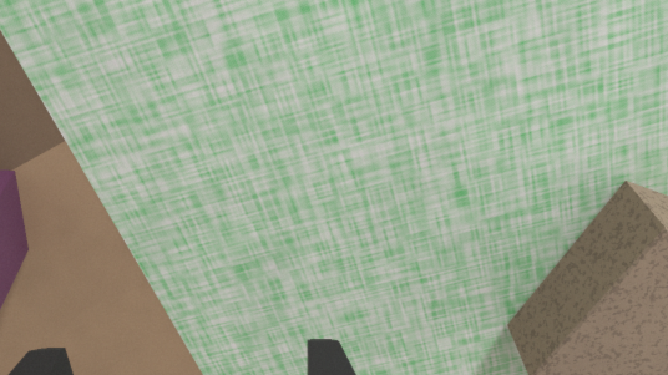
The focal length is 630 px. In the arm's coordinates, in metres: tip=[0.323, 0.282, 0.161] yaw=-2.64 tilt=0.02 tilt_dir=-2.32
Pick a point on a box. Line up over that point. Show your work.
Box: pixel (620, 305)
Where the gripper would land: (225, 69)
Gap right in the image ≈ 0.129 m
Gap up in the image ≈ -0.080 m
Image right, in the arm's axes = (cos(yaw), sin(yaw)) = (cos(-2.64), sin(-2.64)) = (-0.877, -0.481)
Image up, in the arm's axes = (-sin(yaw), cos(yaw)) = (0.481, -0.877)
Move = gap right × image right + gap up × image up = 0.129 × (-0.877, -0.481) + (-0.080) × (0.481, -0.877) = (-0.152, 0.008) m
Goal = tip + move = (0.323, 0.282) + (-0.152, 0.008) = (0.171, 0.290) m
Distance to move = √((-0.152)² + 0.008²) = 0.152 m
Lined up before the move (within 0.02 m)? 0.152 ≥ 0.02, so no
